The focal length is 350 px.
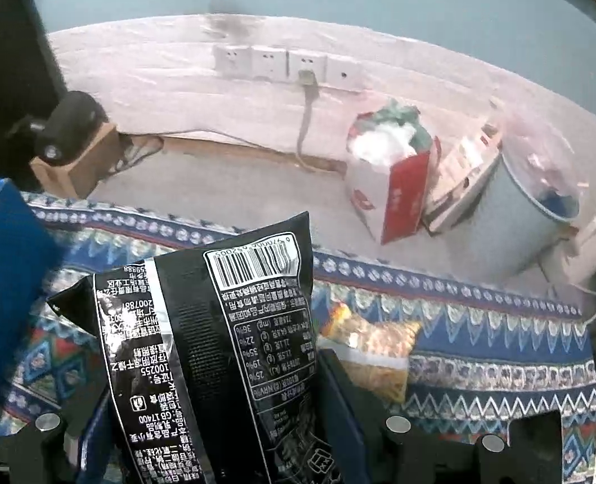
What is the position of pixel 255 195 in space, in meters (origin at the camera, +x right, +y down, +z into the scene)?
(-0.108, -0.121, 0.884)

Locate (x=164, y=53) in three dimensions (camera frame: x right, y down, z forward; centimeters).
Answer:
(-30.6, -48.1, 72.8)

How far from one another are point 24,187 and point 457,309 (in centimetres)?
106.1

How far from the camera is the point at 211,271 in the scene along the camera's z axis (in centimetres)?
9.7

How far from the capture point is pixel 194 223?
1.086ft

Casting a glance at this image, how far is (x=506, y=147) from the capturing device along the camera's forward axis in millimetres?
632

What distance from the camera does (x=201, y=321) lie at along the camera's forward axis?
0.296 feet

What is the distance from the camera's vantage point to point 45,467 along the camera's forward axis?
4.4 centimetres

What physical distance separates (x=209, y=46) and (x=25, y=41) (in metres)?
0.512

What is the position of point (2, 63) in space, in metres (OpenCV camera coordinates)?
(-0.697, -0.483, 0.545)

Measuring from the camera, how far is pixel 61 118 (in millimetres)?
734

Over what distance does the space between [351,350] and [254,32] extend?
2.298 feet

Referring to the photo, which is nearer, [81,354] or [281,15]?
[81,354]

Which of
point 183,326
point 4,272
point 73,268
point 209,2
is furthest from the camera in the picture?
point 209,2

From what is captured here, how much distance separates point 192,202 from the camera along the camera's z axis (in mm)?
855

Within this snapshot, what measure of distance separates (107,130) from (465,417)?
1.048 metres

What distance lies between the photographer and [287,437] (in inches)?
3.43

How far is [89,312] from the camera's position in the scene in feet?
0.282

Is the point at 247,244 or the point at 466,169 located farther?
the point at 466,169

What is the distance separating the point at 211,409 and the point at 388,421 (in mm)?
47

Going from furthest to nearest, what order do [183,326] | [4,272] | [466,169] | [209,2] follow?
[466,169], [209,2], [4,272], [183,326]

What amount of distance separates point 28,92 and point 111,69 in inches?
9.67

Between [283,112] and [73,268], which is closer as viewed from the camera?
[73,268]
